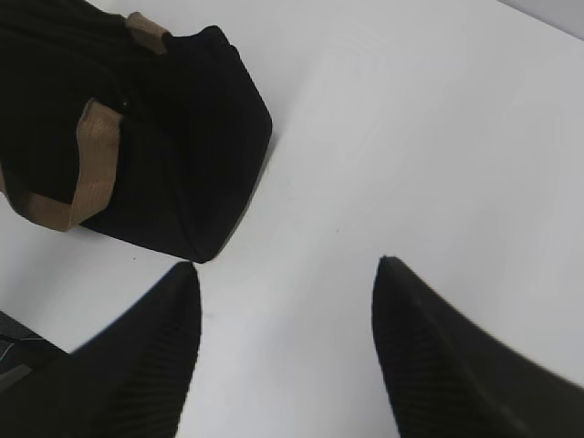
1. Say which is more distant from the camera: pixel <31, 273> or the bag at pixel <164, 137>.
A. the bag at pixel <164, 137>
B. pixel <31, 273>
B.
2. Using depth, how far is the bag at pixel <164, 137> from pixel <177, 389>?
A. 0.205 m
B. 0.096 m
A.
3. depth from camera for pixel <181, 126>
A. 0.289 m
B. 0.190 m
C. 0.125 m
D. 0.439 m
A.
